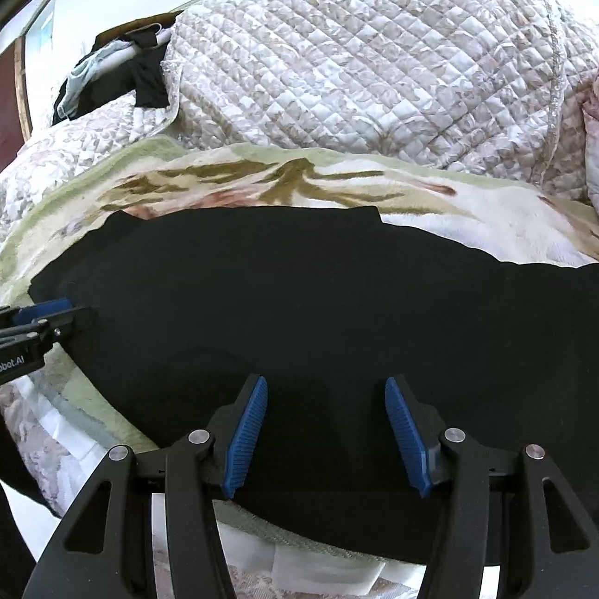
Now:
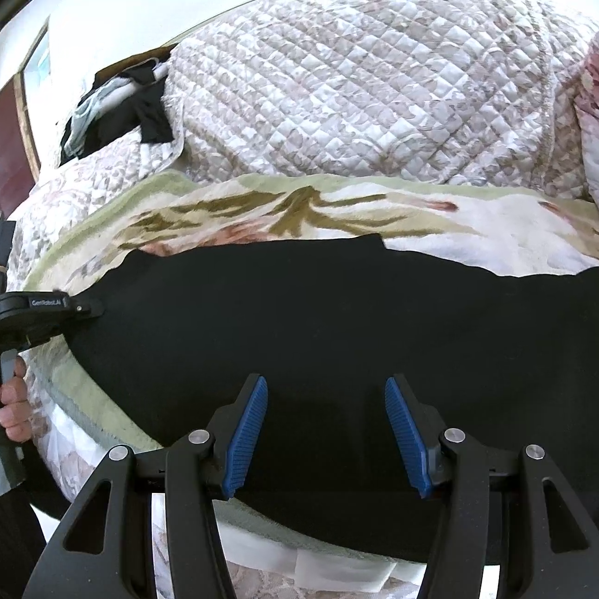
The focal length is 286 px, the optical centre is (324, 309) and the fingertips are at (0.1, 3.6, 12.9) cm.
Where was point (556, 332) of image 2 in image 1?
[556, 322]
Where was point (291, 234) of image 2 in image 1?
[281, 203]
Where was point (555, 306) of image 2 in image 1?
[555, 297]
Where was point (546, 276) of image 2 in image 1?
[547, 266]
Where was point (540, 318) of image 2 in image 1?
[540, 307]
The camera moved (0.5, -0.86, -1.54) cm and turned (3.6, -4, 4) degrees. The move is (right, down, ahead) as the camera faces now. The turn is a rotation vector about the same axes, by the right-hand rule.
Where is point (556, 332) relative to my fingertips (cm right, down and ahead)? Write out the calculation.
Match in image 1: (556, 322)
Lens distortion: too large to triangulate
Estimated depth ≈ 13.9 cm
Right of the camera ≈ 15.0 cm
Down from the camera ≈ 1.5 cm
Offset = (right, down, depth) - fingertips = (15.0, 1.5, 13.9) - (0.1, 3.6, 12.9) = (14.9, -2.1, 1.0) cm
Between the fingers? no
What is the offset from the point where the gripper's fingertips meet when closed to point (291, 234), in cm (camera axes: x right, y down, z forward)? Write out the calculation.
Match in image 1: (281, 203)
Lens distortion: small
Corrected for the turn = (281, 203) rotated by (-3.6, 4, -4) degrees = (295, 226)
Parallax in y = 226 - 234 = -8 px, too small to triangulate
Estimated depth ≈ 33.8 cm
Right of the camera ≈ -4.0 cm
Down from the camera ≈ -9.1 cm
Offset = (right, down, depth) - fingertips = (-4.0, -9.1, 33.8) - (0.1, 3.6, 12.9) = (-4.1, -12.7, 20.9) cm
Between the fingers? no
